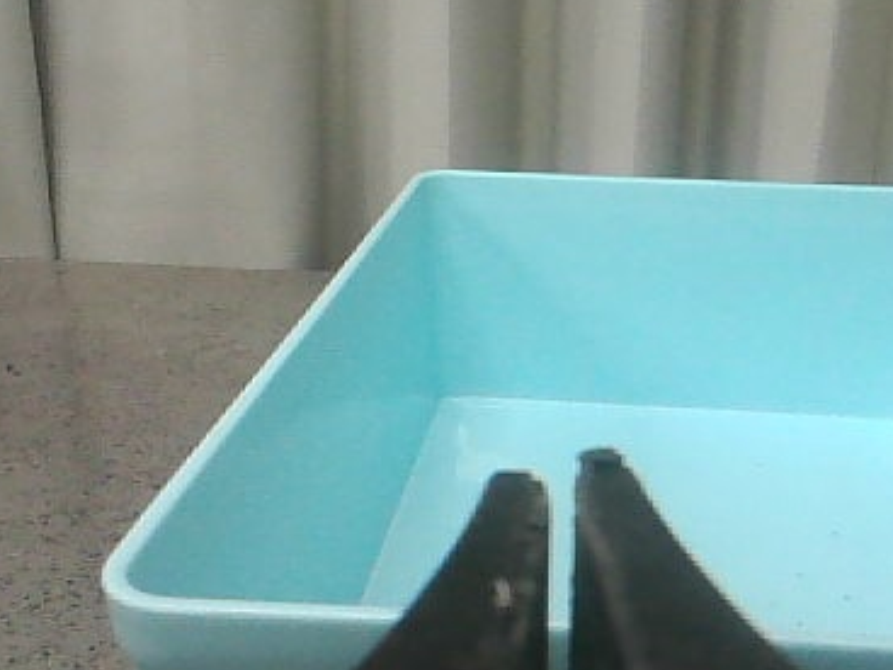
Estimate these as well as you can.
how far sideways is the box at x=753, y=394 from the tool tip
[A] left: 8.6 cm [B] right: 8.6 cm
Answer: B
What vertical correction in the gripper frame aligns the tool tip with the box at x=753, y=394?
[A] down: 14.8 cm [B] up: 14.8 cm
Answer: A
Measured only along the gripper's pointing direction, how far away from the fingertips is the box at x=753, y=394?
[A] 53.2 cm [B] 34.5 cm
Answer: B
